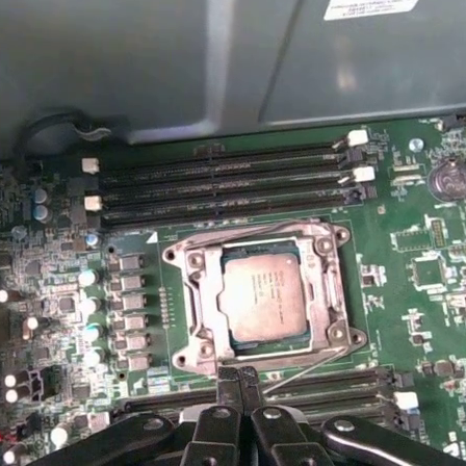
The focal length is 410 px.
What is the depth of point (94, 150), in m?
0.232
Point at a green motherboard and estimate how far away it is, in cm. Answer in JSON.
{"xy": [459, 311], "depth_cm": 22.2}
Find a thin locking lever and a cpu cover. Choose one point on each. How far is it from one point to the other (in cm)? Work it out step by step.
Thin locking lever: pixel (308, 366), depth ≈ 21.6 cm
Cpu cover: pixel (331, 302), depth ≈ 21.7 cm
Gap in the image plane ≈ 3.6 cm
Depth gap = 21.7 - 21.6 = 0.1 cm
Straight-line distance = √(gap in the image plane² + depth gap²) = √(3.6² + 0.1²) = 3.6 cm
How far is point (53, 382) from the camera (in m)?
0.215
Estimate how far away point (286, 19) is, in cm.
13.6
